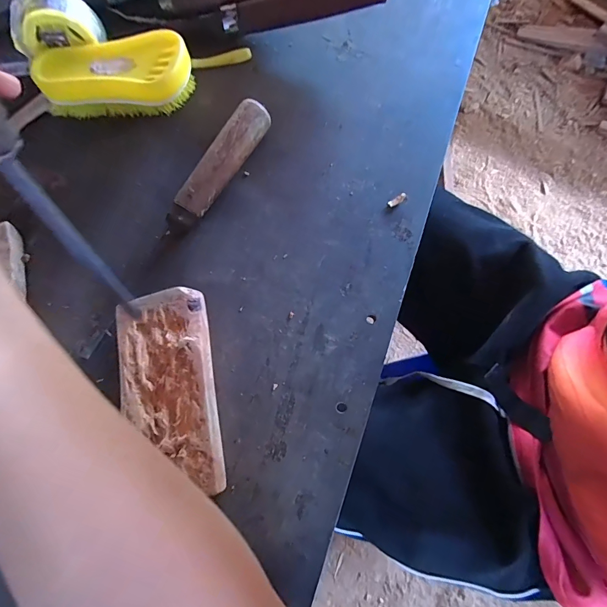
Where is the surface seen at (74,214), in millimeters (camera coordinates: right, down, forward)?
(-190, -74, 306)

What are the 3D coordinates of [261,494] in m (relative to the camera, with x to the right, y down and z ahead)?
(-0.028, 0.128, 0.247)

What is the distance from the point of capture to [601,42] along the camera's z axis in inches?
48.62

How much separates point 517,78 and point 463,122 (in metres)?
0.286

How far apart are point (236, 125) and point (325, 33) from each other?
151 mm

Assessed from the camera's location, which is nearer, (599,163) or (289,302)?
(289,302)

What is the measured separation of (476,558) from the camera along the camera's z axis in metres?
0.349

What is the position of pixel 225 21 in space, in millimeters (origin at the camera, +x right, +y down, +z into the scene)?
(-71, -258, 338)

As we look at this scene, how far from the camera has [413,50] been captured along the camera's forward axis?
0.359 m

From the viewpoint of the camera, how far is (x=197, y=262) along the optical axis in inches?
11.50

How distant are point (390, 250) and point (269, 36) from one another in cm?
24.1

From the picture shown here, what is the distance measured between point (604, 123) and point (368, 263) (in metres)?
1.416

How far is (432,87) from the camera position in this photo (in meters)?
0.345

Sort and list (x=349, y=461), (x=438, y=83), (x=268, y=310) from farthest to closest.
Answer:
(x=438, y=83) → (x=268, y=310) → (x=349, y=461)

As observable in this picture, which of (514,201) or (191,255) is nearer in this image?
(191,255)

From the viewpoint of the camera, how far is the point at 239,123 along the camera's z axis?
29.6 centimetres

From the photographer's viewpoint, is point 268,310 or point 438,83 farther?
point 438,83

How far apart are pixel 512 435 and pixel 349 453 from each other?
0.767 feet

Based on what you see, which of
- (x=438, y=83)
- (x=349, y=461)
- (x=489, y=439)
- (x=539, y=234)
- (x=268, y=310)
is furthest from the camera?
(x=539, y=234)

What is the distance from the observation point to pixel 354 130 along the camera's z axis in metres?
0.332

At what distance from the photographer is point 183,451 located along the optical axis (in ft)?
0.760

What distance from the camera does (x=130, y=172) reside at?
32.2 cm

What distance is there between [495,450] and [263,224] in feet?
1.122
